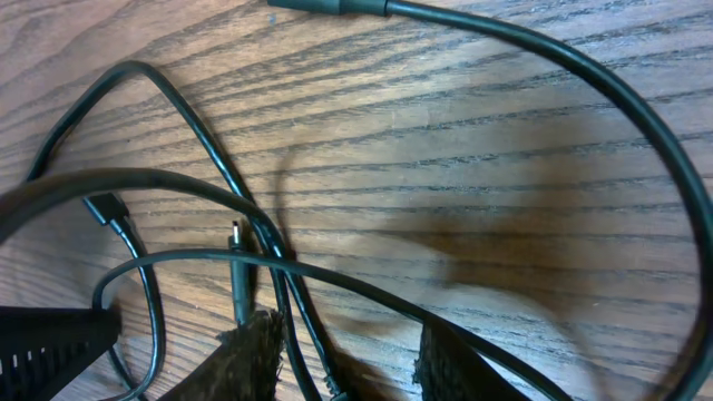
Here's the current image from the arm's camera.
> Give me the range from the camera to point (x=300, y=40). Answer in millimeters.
It's about 121 millimeters away.
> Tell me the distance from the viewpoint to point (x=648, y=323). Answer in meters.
Maybe 0.093 meters.
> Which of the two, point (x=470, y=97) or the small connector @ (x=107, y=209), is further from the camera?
The small connector @ (x=107, y=209) is further.
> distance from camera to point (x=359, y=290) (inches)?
It's roughly 4.9 inches from the lens.
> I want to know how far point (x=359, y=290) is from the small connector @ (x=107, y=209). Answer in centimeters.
~12.8 centimeters
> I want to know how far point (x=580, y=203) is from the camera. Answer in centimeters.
Estimated at 9.5 centimeters.
